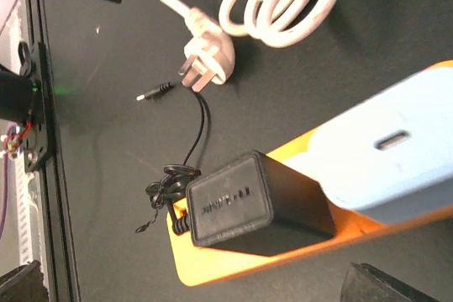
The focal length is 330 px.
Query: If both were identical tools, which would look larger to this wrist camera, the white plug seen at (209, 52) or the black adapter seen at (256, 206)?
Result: The black adapter.
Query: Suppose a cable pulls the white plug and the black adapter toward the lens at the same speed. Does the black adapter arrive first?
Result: Yes.
